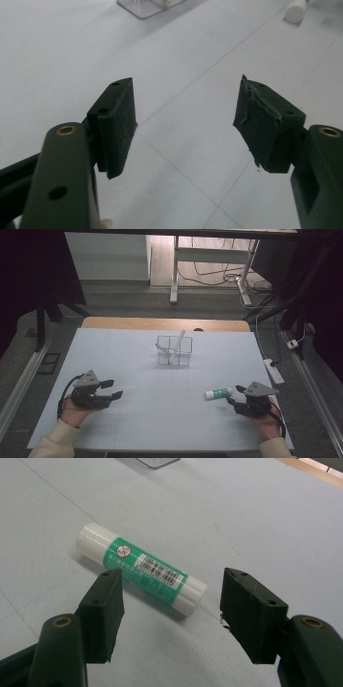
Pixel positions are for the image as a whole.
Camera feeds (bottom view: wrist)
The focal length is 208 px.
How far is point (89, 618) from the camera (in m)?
0.07
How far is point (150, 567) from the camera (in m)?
0.14
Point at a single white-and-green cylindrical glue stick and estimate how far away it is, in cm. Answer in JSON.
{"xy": [140, 569], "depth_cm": 13.8}
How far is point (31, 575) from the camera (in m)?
0.15
